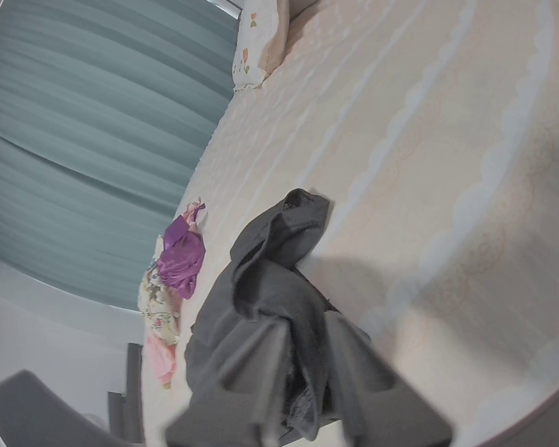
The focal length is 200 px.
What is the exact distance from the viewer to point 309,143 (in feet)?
0.733

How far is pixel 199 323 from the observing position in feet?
0.772

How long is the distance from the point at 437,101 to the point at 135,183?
189.1 centimetres

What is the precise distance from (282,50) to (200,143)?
117.5cm

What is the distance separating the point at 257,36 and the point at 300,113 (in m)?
0.404

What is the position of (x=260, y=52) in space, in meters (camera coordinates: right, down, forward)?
(-0.064, -0.458, 0.445)

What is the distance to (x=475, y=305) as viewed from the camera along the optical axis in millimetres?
65

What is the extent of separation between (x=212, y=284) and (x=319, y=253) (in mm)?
249

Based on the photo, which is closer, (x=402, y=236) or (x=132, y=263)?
(x=402, y=236)

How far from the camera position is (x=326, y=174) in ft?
0.603

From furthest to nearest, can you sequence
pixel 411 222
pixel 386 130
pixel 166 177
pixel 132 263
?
pixel 132 263 > pixel 166 177 > pixel 386 130 > pixel 411 222

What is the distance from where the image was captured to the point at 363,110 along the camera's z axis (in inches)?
6.50

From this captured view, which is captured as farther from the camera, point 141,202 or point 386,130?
point 141,202

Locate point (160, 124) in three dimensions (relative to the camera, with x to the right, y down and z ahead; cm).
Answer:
(-87.9, -69.8, 128.1)

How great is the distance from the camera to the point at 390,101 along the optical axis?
140 millimetres

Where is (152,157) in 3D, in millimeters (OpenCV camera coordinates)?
(-986, -490, 1400)

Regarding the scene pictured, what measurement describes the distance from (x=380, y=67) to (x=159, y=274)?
562 mm

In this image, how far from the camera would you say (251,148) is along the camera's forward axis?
39.2 cm

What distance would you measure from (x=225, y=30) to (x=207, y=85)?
0.416 m

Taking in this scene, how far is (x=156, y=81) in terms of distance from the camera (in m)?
1.100

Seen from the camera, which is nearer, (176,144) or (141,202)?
(176,144)

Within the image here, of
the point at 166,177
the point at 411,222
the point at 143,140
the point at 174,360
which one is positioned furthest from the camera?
the point at 166,177

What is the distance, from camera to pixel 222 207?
0.423 metres
